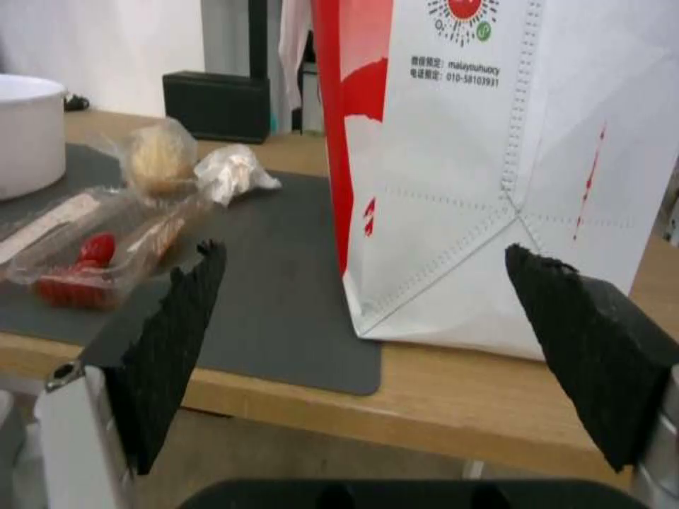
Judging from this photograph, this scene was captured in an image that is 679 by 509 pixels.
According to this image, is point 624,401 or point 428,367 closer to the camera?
point 624,401

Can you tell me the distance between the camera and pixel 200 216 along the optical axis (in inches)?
17.16

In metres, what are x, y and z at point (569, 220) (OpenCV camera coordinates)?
(0.162, -0.019, 0.242)

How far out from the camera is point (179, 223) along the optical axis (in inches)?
14.62

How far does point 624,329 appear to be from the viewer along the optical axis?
0.077m

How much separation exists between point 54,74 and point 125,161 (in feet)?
2.177

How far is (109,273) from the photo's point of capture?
27.0 cm

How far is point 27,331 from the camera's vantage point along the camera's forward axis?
26.4 centimetres

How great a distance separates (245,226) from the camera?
0.429 meters

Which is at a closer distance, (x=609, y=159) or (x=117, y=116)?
(x=609, y=159)

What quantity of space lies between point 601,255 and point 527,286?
190 millimetres

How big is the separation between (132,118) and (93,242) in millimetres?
673

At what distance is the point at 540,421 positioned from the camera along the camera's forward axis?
250mm

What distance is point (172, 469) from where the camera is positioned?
105.5 centimetres

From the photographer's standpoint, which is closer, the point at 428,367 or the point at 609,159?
the point at 609,159

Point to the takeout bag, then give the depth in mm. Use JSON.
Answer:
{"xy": [495, 177], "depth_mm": 237}

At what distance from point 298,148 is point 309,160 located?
0.246 feet

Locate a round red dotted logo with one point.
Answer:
(463, 15)

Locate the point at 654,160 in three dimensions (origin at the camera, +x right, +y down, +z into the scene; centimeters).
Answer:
(20.7, -4.7, 22.6)
